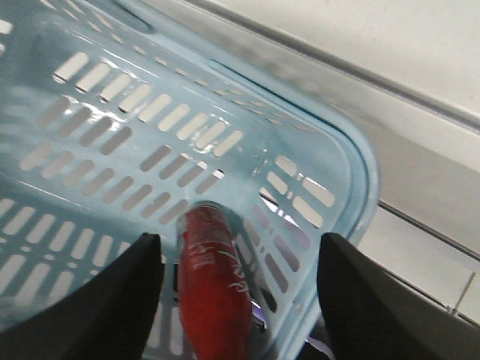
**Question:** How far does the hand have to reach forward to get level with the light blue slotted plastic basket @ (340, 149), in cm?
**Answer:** 9.1cm

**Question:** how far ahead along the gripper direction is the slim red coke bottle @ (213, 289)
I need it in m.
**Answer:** 0.109m

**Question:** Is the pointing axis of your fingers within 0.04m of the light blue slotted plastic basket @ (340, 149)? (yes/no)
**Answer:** no

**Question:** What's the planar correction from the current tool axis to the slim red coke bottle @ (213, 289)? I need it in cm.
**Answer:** 1.7cm to the left and 10.0cm down

